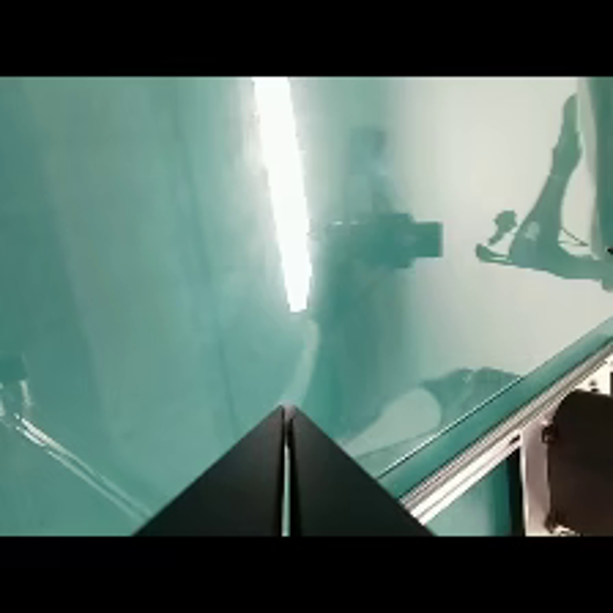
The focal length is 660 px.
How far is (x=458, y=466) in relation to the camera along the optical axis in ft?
1.826

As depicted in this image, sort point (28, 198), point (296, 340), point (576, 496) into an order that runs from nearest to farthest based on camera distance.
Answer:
point (28, 198) < point (296, 340) < point (576, 496)

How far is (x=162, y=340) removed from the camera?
36.0 centimetres

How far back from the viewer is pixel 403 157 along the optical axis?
0.471 meters

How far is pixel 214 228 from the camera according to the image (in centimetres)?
37.3

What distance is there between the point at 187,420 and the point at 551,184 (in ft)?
1.404

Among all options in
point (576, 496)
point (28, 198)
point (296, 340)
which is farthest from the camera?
point (576, 496)

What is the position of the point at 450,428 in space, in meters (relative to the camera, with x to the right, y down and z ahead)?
(0.139, 0.093, 0.554)

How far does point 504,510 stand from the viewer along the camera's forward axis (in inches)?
24.70

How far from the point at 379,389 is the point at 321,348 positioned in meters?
0.072

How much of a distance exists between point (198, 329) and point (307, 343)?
87 mm

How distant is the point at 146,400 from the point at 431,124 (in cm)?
29.4

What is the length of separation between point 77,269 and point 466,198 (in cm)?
33.0

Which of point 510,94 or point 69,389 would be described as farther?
point 510,94

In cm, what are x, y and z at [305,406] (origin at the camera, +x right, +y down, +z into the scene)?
(1.3, 5.9, 43.8)

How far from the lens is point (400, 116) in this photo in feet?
1.524

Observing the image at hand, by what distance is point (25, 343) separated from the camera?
0.312 m

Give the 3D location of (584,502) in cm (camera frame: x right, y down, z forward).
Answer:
(27.3, 16.9, 60.0)

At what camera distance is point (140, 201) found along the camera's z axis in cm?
34.1

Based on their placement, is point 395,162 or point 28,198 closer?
point 28,198

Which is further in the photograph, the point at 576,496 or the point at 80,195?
the point at 576,496

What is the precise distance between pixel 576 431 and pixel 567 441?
13 millimetres

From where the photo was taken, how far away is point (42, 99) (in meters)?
0.302
